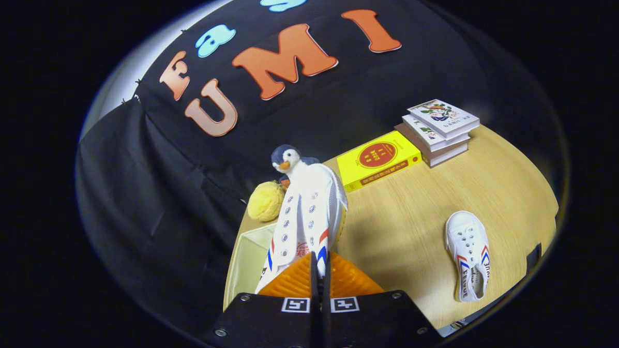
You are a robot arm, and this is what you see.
Does the yellow book located at (379,158) appear closer to the camera than the yellow plush ball located at (265,200) in this picture? Yes or no?
Answer:
Yes.
Give me the range from the camera to the white canvas shoe located at (306,212). Give it in meters.
Answer:
0.161
Of the wooden table located at (407,217) and the surface at (362,216), which is a longer way from the camera?
Answer:
surface at (362,216)
What's the camera's distance to the open pale storage box located at (244,259) in meters?
Answer:
0.338
the depth at the penguin plush located at (286,161) in meters?
Answer:
0.551
